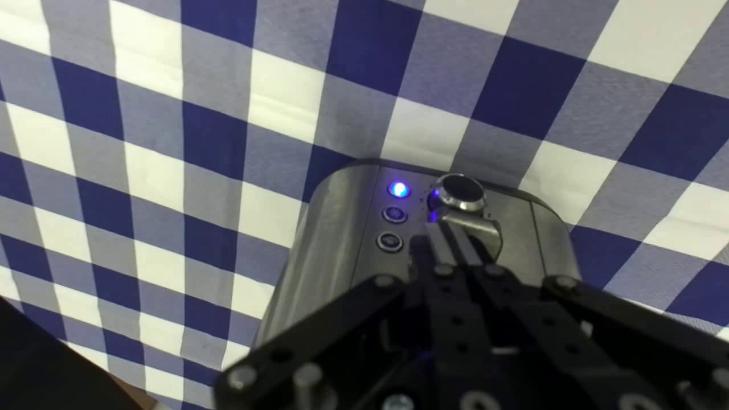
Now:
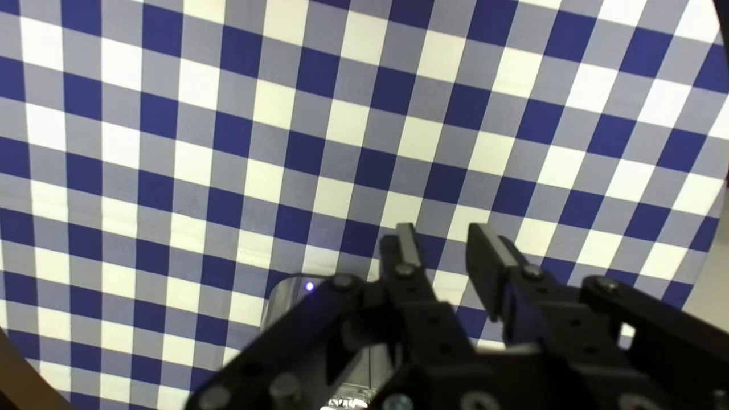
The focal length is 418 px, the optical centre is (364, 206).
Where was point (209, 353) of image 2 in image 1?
[209, 280]
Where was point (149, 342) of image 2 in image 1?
[115, 250]
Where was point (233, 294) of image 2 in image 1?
[245, 186]
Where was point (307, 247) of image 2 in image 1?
[398, 105]
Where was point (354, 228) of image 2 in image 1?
[517, 65]
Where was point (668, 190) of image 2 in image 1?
out of view
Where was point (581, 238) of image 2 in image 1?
out of view
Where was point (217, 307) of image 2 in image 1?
[217, 208]
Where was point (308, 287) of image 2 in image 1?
[396, 190]
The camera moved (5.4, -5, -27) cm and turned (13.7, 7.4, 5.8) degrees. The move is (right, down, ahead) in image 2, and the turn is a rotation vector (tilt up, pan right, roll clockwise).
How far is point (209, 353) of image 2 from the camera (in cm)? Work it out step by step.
In image 1: (209, 280)
Lens distortion: small
Corrected for the turn = (209, 280) rotated by (-13.7, -7.4, -5.8) degrees = (143, 419)
Parallax in x = 143 - 209 = -66 px
Pixels from centre = 143 - 364 = -221 px
Depth = (focal length * move right - pixels from centre * move ahead) / parallax = (418 * 5.4 - (-221) * (-27)) / (-66) = (2257.2 - 5967) / (-66) = -3709.8 / (-66) = 56.2 cm
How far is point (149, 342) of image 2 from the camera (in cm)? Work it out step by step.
In image 1: (115, 250)
Lens distortion: small
Corrected for the turn = (115, 250) rotated by (-13.7, -7.4, -5.8) degrees = (27, 399)
Parallax in x = 27 - 149 = -122 px
Pixels from centre = 27 - 364 = -337 px
Depth = (focal length * move right - pixels from centre * move ahead) / parallax = (418 * 5.4 - (-337) * (-27)) / (-122) = (2257.2 - 9099) / (-122) = -6841.8 / (-122) = 56.1 cm
